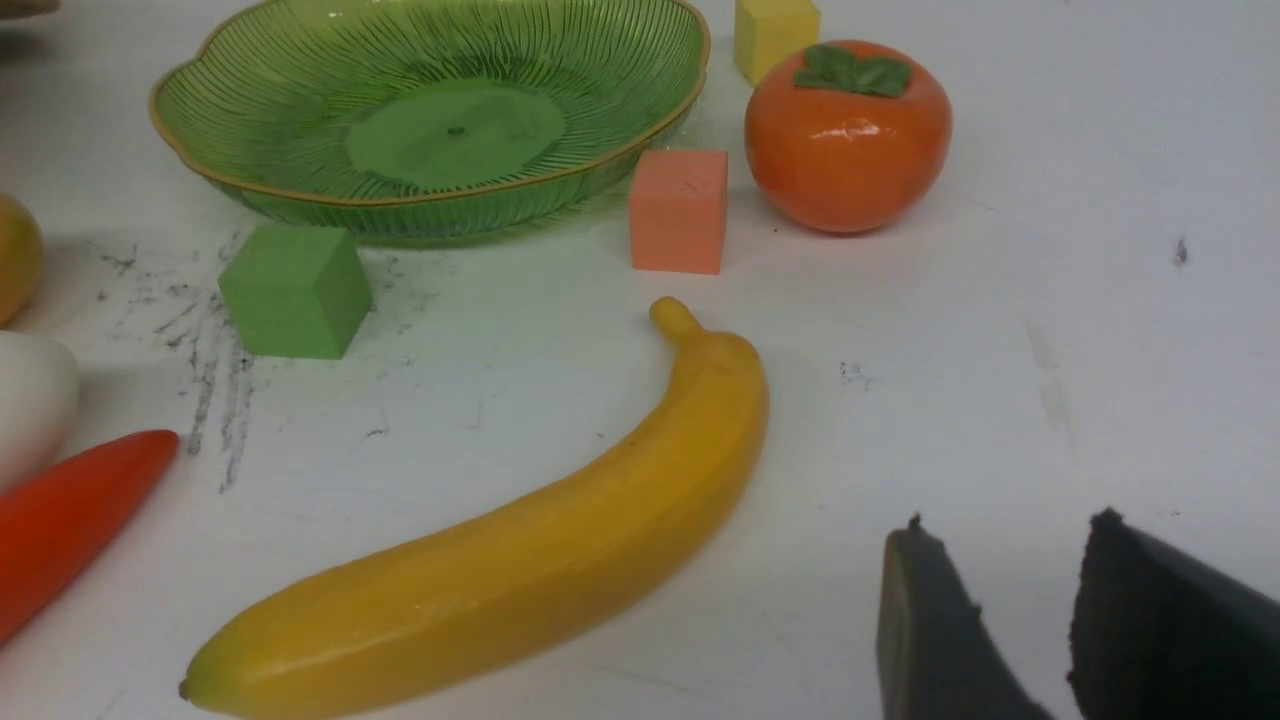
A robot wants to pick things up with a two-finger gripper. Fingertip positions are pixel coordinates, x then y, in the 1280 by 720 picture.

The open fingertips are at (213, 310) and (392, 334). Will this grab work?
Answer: Yes

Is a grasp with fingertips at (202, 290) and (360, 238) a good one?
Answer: No

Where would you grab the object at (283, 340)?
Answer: [[221, 342], [388, 283]]

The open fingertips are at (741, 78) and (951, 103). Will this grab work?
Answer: No

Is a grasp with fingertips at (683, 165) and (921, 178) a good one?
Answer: No

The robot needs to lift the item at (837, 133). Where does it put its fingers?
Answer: [[727, 139], [961, 152]]

